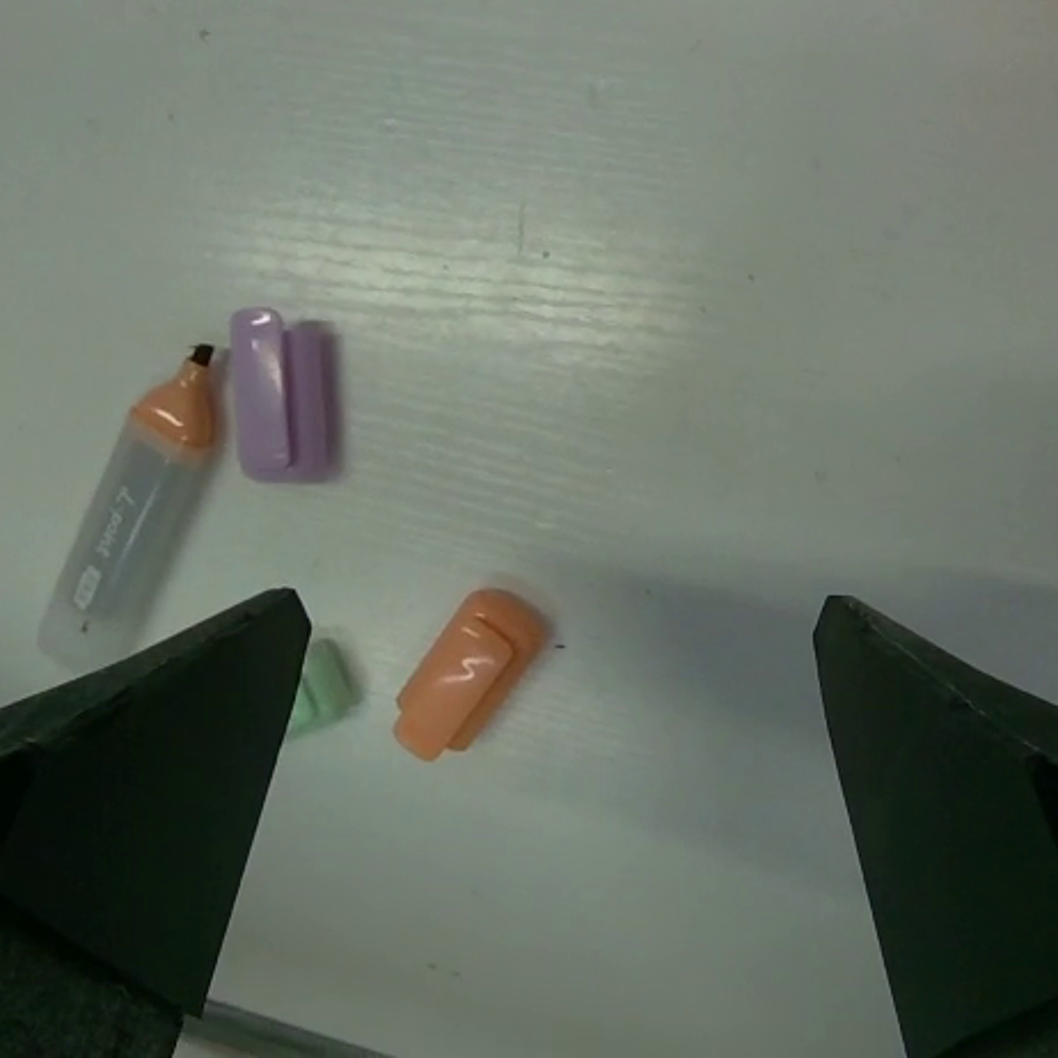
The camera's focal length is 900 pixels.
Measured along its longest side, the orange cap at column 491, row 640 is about 4.7 cm.
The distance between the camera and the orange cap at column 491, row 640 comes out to 22.8 cm.
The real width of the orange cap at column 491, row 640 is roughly 2.3 cm.
